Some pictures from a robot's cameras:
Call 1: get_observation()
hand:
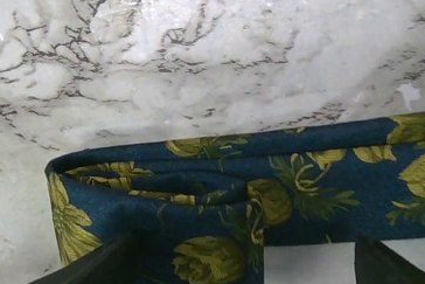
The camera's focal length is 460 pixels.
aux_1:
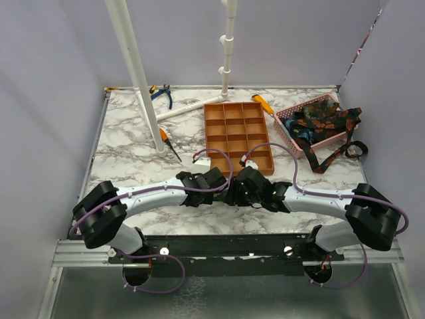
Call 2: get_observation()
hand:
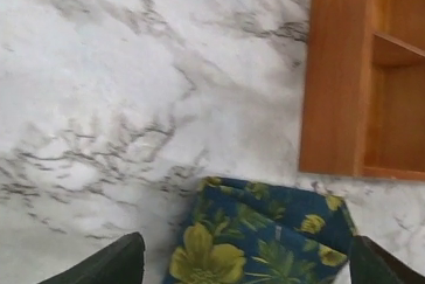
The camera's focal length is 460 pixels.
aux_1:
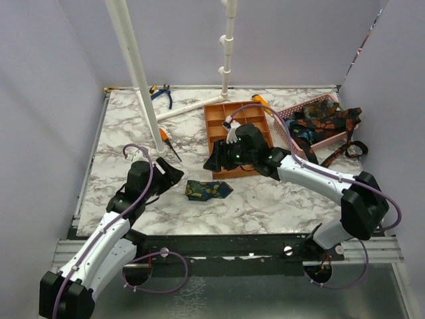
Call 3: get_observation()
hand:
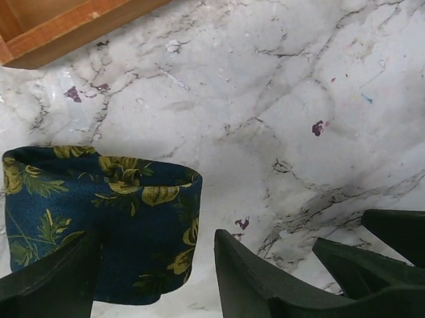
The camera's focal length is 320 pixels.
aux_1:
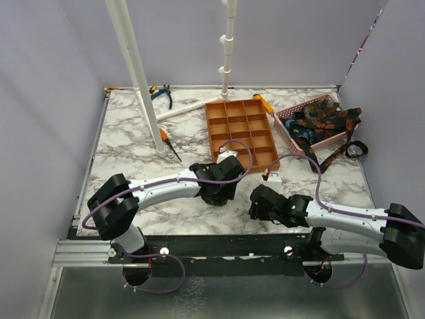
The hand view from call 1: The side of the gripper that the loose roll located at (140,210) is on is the left.
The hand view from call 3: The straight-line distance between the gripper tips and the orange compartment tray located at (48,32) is 3.8 in.
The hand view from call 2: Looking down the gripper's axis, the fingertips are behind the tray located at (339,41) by 7.0 in.
